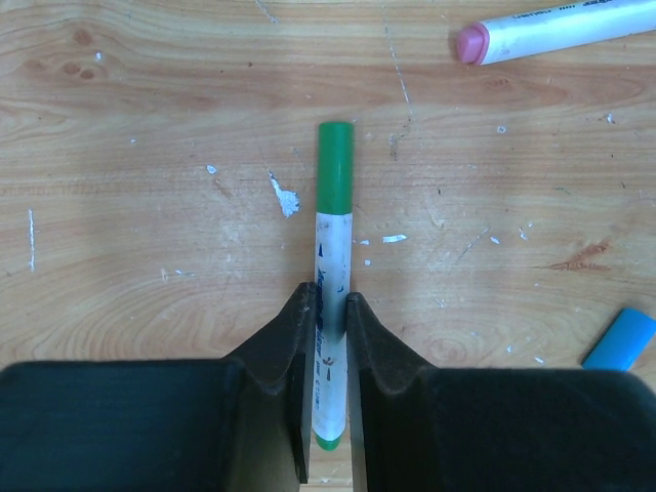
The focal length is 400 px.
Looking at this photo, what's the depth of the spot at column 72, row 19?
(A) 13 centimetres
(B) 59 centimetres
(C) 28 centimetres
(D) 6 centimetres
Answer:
A
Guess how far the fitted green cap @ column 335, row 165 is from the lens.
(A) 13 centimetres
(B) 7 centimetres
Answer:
A
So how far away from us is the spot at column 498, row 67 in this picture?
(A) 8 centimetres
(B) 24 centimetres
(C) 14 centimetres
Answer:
C
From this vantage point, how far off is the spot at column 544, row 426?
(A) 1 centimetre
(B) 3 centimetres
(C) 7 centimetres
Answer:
B
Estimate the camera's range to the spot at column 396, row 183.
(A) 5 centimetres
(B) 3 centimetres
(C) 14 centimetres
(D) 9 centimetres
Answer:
C
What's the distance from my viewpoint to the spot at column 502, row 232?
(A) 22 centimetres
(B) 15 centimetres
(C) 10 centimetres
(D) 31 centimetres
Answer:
B
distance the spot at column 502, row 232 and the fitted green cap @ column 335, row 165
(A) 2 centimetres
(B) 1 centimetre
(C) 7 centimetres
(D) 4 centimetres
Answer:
C
